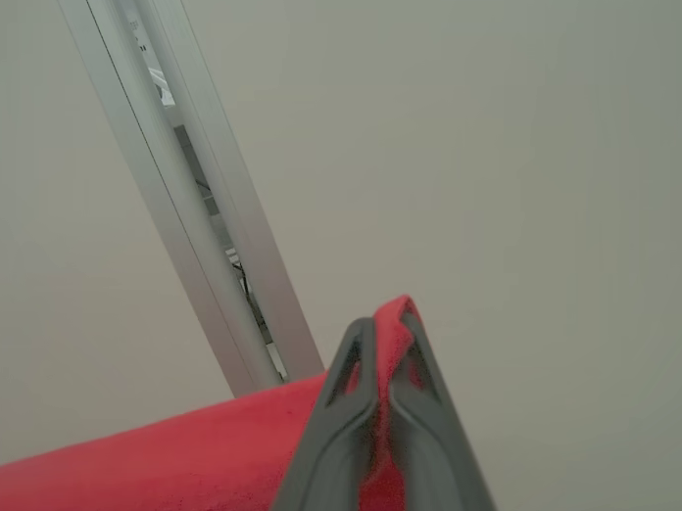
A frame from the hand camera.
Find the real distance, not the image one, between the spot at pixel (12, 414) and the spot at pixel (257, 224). 26.9 centimetres
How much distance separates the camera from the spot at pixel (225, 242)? 39.9 centimetres
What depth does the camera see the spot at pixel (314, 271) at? 38.7 centimetres
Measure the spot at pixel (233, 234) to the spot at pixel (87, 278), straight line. 12.3 centimetres
